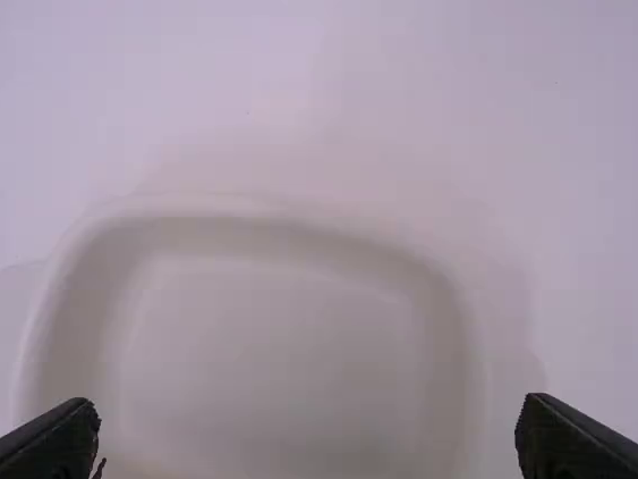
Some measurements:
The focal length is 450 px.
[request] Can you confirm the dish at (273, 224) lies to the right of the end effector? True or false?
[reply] False.
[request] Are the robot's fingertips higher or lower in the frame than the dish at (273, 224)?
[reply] Lower.
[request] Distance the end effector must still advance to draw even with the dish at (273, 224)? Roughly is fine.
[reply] ~12 cm.
